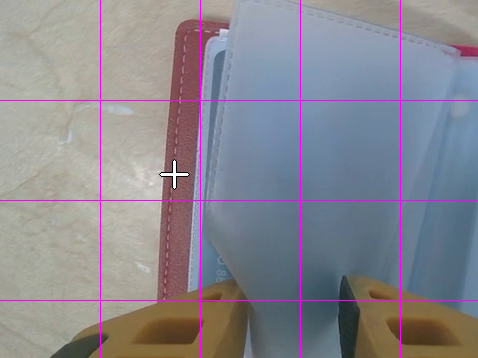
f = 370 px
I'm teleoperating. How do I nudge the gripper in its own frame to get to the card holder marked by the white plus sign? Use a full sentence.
Expressed in the hand's own frame, the displacement to the card holder marked by the white plus sign is 3.8 centimeters left, 1.9 centimeters up and 3.0 centimeters forward.
